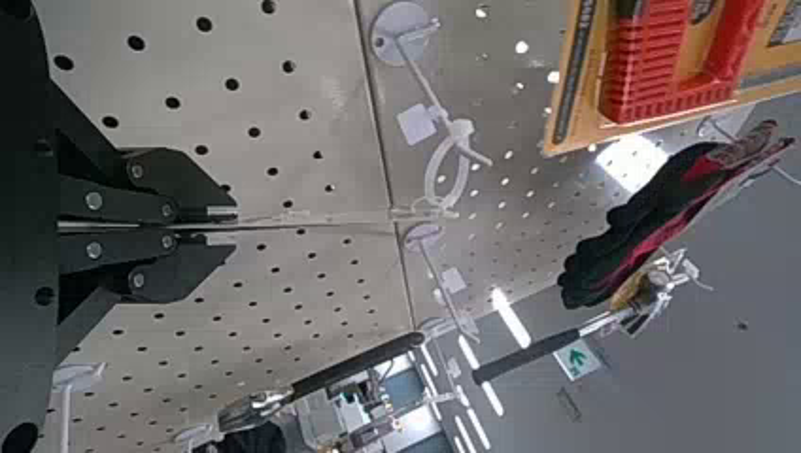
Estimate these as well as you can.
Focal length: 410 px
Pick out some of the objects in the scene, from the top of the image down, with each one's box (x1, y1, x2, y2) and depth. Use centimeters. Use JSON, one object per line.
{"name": "packaged red tool", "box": [544, 0, 801, 155], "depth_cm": 16.9}
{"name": "white pegboard hook", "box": [370, 2, 493, 210], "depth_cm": 21.4}
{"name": "white pegboard hook", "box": [404, 223, 480, 344], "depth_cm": 34.7}
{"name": "white pegboard hook", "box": [53, 362, 106, 453], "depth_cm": 29.7}

